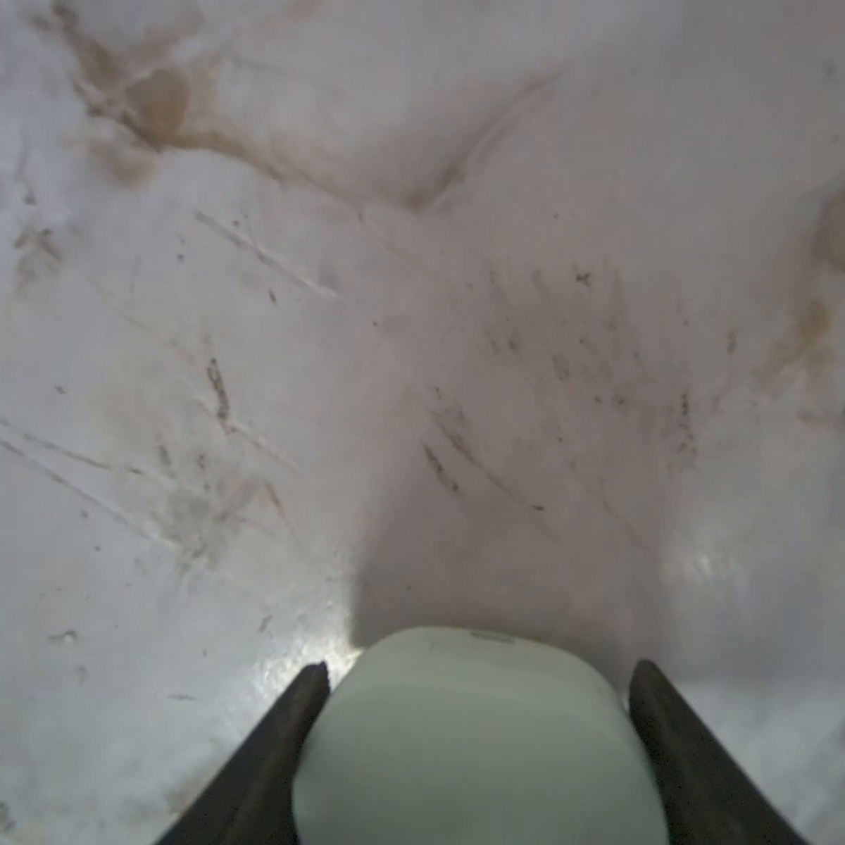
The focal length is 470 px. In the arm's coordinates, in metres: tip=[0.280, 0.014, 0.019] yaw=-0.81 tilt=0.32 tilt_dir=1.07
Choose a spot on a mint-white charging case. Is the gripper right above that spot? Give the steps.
Mint-white charging case: at (474, 739)
Spot straight below the gripper: (483, 689)
Offset right in the picture ≈ 0.000 m
Offset up in the picture ≈ 0.009 m, ignoring height (the point only appears below the landing spot because of the viewpoint)
Picture right, in the arm's axes = (cos(yaw), sin(yaw)) = (cos(-0.81), sin(-0.81)) = (0.689, -0.724)
Picture up, in the arm's axes = (-sin(yaw), cos(yaw)) = (0.724, 0.689)
Move = offset right × picture right + offset up × picture up = 0.000 × (0.689, -0.724) + 0.009 × (0.724, 0.689) = (0.007, 0.006) m
New position = tip + move = (0.280, 0.014) + (0.007, 0.006) = (0.287, 0.020) m
Distance to move = √(0.007² + 0.006²) = 0.009 m
Lined up (within 0.02 m)? 0.009 < 0.02, so yes
